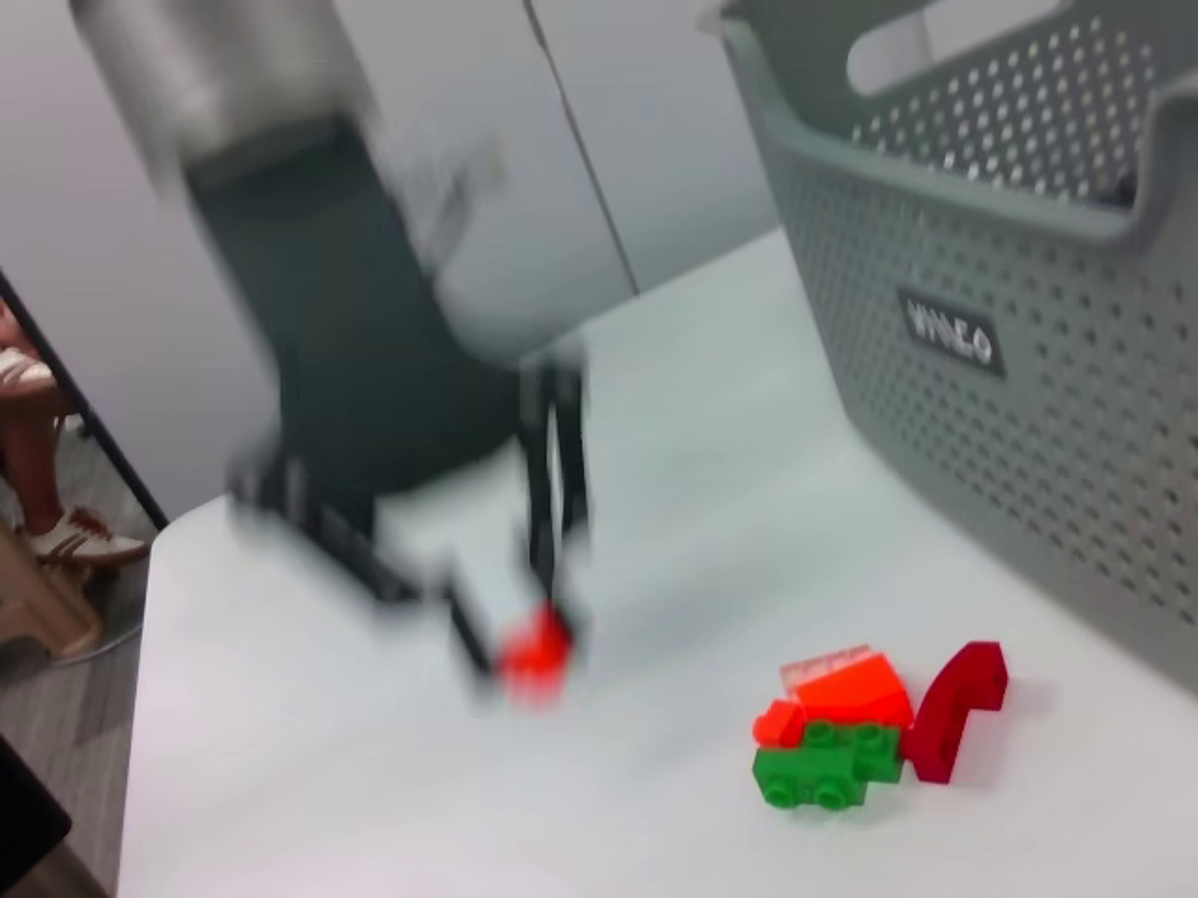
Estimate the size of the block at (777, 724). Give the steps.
Physical span ≈ 1.6 cm
Edges: (755, 724), (803, 724)
Apparent span = 803 - 755 = 48 px
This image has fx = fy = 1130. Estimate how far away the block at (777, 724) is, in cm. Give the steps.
Distance = focal length · physical span / apparent span = 1130 · 1.6 / 48 = 37.7 cm
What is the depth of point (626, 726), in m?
0.416
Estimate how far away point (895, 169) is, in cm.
33.6
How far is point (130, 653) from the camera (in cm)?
220.6
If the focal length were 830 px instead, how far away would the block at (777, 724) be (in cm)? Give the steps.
Distance = focal length · physical span / apparent span = 830 · 1.6 / 48 = 27.7 cm
